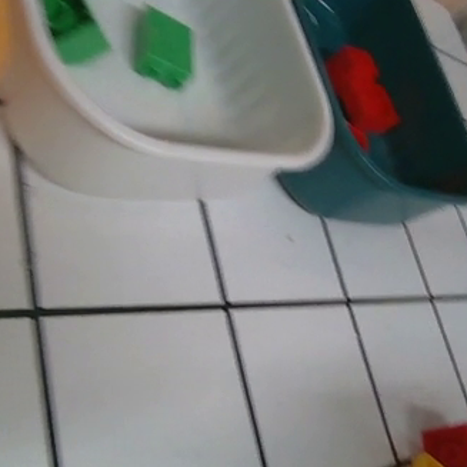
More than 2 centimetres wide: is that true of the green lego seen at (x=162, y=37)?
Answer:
yep
